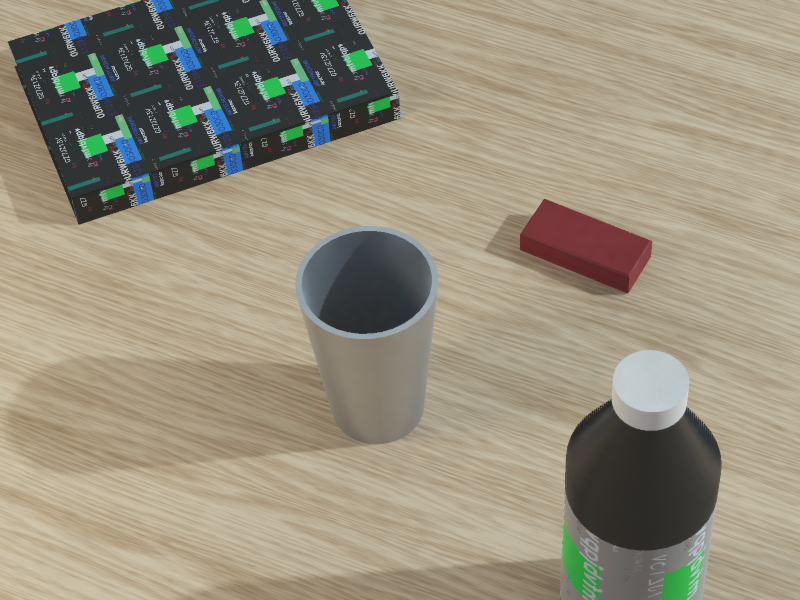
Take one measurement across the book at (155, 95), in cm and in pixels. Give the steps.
Actual size ~ 19.1 cm
Opposite edges: (41, 133), (361, 28)
Size in pixels = sqrt((361 - 41)**2 + (133 - 28)**2) = 337 px
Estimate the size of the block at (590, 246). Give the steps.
Actual size ~ 6.6 cm
Opposite edges: (528, 222), (643, 268)
Size in pixels = sqrt((643 - 528)**2 + (268 - 222)**2) = 124 px
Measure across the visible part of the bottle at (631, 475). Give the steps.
Actual size ~ 6.3 cm
Opposite edges: (565, 473), (719, 479)
Size in pixels = sqrt((719 - 565)**2 + (479 - 473)**2) = 154 px
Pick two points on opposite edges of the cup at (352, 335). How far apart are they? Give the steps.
Actual size ~ 5.9 cm
Opposite edges: (308, 335), (432, 335)
Size in pixels = 432 - 308 = 124 px
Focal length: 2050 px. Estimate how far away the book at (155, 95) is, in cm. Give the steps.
Distance from the camera = focal length * actual size / size in pixels = 2050 * 19.1 / 337 = 116.2 cm
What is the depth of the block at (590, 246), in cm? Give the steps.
Distance from the camera = focal length * actual size / size in pixels = 2050 * 6.6 / 124 = 109.1 cm
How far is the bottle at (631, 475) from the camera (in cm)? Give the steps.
Distance from the camera = focal length * actual size / size in pixels = 2050 * 6.3 / 154 = 83.9 cm
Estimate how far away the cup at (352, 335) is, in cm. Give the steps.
Distance from the camera = focal length * actual size / size in pixels = 2050 * 5.9 / 124 = 97.5 cm
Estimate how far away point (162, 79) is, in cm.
115.4
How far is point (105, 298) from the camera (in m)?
1.088
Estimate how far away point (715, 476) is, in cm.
84.6
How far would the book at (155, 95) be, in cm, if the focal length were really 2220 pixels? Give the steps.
Distance from the camera = focal length * actual size / size in pixels = 2220 * 19.1 / 337 = 125.8 cm
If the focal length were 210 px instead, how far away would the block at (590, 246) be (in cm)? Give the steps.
Distance from the camera = focal length * actual size / size in pixels = 210 * 6.6 / 124 = 11.2 cm
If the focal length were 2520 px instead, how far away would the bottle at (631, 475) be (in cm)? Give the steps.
Distance from the camera = focal length * actual size / size in pixels = 2520 * 6.3 / 154 = 103.1 cm
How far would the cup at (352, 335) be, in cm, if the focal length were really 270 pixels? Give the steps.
Distance from the camera = focal length * actual size / size in pixels = 270 * 5.9 / 124 = 12.8 cm
